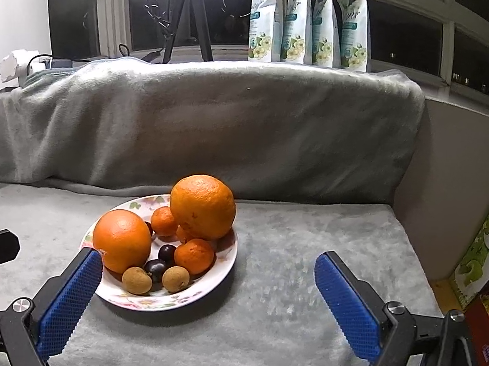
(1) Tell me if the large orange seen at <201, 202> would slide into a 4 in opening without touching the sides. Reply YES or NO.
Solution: YES
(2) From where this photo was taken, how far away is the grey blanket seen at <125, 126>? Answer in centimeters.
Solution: Its depth is about 35.1 cm.
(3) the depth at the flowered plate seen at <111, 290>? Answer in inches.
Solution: About 8.7 in from the camera.
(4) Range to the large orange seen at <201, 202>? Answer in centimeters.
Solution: Its depth is about 24.6 cm.
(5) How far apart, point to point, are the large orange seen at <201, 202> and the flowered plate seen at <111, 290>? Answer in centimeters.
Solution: ~12.6 cm
